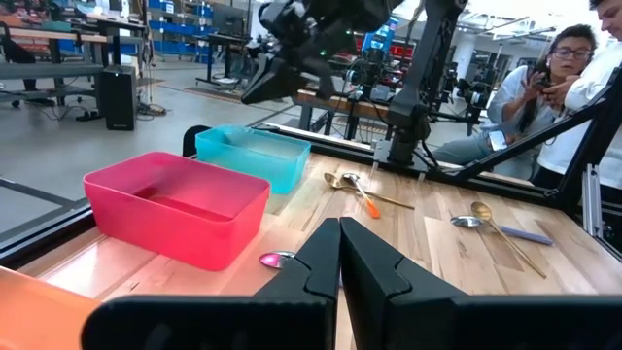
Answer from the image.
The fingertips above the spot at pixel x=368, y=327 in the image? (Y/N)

Y

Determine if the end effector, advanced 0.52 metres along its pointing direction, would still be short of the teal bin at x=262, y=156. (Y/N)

N

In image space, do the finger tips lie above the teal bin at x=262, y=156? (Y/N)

N

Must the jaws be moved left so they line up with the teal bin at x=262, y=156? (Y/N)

Y

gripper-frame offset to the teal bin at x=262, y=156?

left by 0.094 metres / down by 0.087 metres / forward by 0.403 metres

